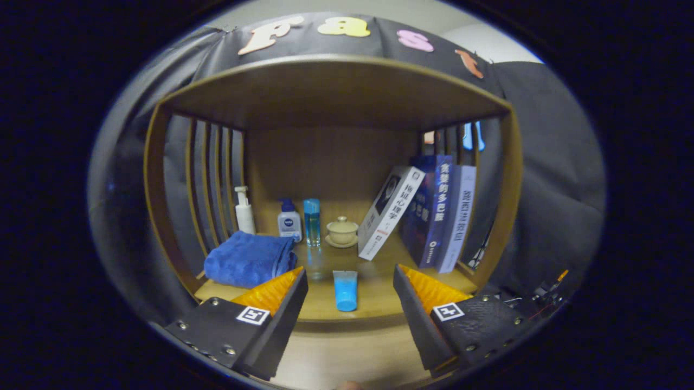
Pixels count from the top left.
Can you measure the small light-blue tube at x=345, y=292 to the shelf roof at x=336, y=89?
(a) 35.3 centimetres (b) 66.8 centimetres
a
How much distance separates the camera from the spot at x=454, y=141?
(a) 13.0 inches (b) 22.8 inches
a
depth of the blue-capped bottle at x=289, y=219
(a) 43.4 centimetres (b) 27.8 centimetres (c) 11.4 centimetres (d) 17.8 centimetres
a
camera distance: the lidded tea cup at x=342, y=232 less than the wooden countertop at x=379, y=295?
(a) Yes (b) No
b
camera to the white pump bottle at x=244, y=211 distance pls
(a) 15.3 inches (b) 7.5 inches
a
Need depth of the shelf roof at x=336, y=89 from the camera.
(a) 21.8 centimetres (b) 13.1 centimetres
a
